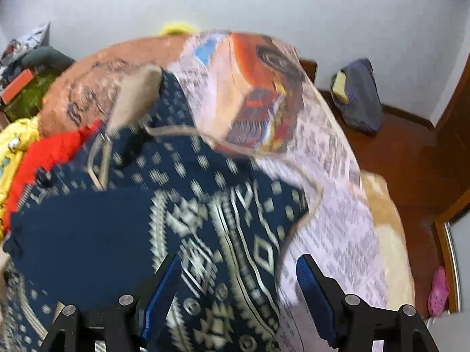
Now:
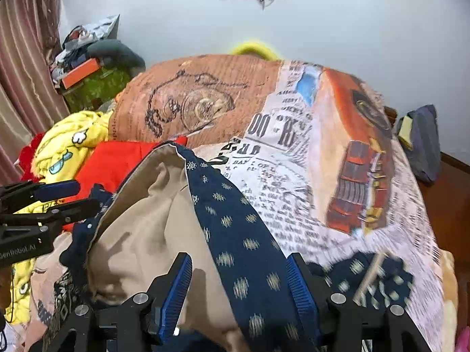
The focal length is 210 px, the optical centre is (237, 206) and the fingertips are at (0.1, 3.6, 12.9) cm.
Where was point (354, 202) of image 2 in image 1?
[249, 137]
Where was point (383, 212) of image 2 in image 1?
[284, 143]
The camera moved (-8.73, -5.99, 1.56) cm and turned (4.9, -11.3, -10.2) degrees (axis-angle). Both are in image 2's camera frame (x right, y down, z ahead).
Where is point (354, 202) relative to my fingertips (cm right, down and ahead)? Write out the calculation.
Match in image 1: (249, 137)
Lens distortion: too large to triangulate
Estimated depth ≈ 28.5 cm
Right of the camera ≈ 18.1 cm
Down from the camera ≈ -0.6 cm
Offset = (right, down, depth) - fingertips = (18.1, -0.6, 28.5) - (0.1, 3.6, 12.9) = (18.0, -4.2, 15.6) cm
If I closed now, would that point be between the fingertips? no
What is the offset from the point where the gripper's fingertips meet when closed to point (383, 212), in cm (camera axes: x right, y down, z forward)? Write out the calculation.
Match in image 1: (284, 143)
Lens distortion: too large to triangulate
Estimated depth ≈ 26.9 cm
Right of the camera ≈ 22.9 cm
Down from the camera ≈ 1.0 cm
Offset = (right, down, depth) - fingertips = (22.9, 1.0, 26.9) - (0.1, 3.6, 12.9) = (22.8, -2.6, 14.0) cm
If I closed now, would that point be between the fingertips? no
